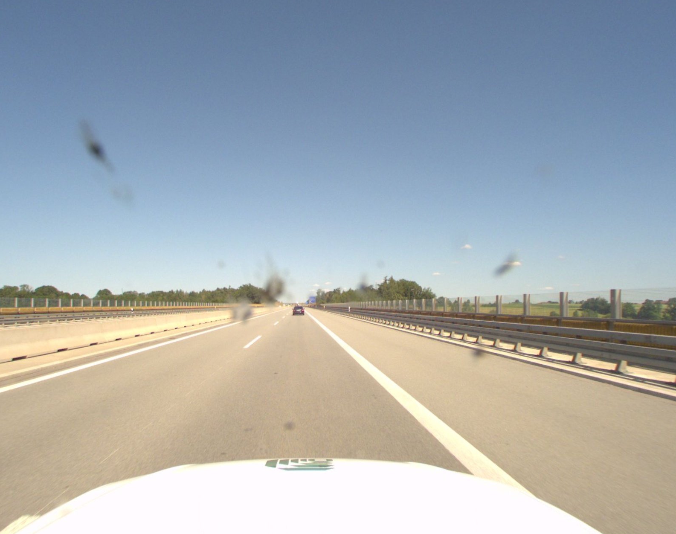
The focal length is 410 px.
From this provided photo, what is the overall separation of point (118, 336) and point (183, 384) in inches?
400

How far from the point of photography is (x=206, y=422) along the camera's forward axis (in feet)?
17.1

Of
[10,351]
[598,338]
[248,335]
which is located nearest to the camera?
[10,351]

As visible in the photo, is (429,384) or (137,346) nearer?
(429,384)

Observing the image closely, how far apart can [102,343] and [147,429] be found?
1155 centimetres

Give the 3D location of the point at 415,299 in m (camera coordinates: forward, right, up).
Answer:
(28.73, 5.05, -2.22)

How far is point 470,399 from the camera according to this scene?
6.55 m

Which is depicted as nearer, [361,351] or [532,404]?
[532,404]

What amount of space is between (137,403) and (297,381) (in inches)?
120

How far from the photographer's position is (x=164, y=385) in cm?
762

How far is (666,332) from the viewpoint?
9422 millimetres

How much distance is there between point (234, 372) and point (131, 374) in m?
2.39

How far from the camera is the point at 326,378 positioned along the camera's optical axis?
27.8 feet

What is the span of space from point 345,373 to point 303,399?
8.31ft

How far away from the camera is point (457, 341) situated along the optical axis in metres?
15.8

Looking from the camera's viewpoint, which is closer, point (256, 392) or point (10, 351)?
point (256, 392)

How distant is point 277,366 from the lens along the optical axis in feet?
33.3

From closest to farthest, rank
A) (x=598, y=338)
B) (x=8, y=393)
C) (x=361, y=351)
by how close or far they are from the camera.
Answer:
(x=8, y=393) < (x=598, y=338) < (x=361, y=351)

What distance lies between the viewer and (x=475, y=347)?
13914 millimetres

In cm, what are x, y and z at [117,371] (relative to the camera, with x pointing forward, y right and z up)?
(937, -538, -251)

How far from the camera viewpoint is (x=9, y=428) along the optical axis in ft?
15.8

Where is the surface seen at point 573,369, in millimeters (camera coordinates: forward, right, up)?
(9128, 4869, -2159)

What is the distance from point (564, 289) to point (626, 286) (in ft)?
6.86
